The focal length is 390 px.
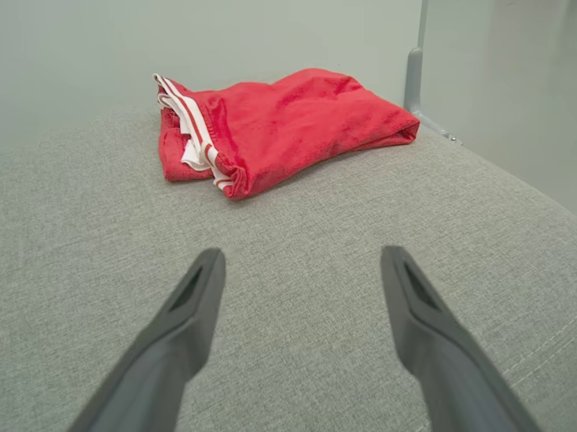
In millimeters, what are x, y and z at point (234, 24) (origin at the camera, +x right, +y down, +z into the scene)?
(-105, -373, 767)

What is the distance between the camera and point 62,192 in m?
0.308

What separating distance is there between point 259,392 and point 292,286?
6.4 centimetres

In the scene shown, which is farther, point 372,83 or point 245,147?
point 372,83

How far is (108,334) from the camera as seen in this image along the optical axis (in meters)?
0.209

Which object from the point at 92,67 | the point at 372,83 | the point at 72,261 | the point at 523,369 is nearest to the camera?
the point at 523,369

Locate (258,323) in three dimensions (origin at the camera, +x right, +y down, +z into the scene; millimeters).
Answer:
(-16, 59, 214)

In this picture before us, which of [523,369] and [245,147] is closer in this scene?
[523,369]

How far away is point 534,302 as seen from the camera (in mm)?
230

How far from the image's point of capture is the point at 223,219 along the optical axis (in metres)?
0.274

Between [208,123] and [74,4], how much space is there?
0.487 metres

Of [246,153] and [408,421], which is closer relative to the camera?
[408,421]

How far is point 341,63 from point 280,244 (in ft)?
2.523

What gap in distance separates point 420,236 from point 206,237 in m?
0.143

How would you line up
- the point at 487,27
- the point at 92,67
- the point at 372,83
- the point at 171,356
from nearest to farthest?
the point at 171,356
the point at 92,67
the point at 372,83
the point at 487,27

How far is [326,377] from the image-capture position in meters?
0.194

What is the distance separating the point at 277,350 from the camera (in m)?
0.203

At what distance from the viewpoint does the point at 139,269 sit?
0.793 feet

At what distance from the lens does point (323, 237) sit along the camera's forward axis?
25.9 centimetres

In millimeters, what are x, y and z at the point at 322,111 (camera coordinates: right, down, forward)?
(30, -89, 337)

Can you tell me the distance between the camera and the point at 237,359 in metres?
0.199

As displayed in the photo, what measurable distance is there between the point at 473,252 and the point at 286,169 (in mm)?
142

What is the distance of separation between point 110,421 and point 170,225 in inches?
8.67
